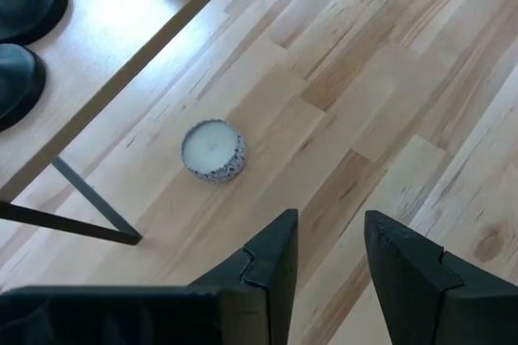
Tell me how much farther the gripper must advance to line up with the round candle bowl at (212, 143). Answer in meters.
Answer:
0.202
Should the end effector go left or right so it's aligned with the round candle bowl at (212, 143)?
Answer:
left
